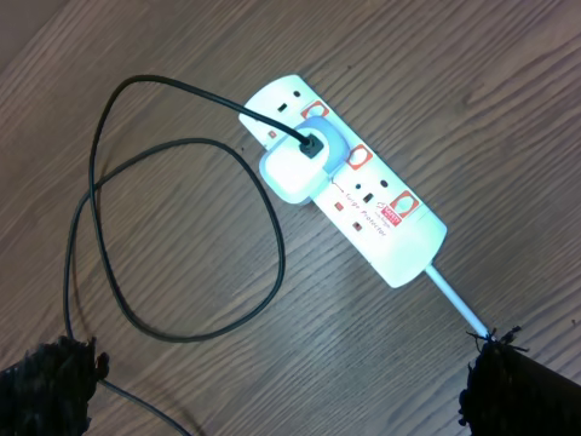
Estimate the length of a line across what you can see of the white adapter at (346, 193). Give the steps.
Physical span ≈ 28.1 cm
Edge pixels: (251, 98), (485, 333)
Apparent span = √((485 − 251)² + (333 − 98)²) = 332 px
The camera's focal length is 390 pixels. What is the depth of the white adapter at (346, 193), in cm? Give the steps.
Distance from the camera = focal length × physical span / apparent span = 390 × 28.1 / 332 = 33.0 cm
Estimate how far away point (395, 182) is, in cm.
32.2
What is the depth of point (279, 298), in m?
0.362
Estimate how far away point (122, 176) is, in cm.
40.8
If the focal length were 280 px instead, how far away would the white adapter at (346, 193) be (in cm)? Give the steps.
Distance from the camera = focal length × physical span / apparent span = 280 × 28.1 / 332 = 23.7 cm
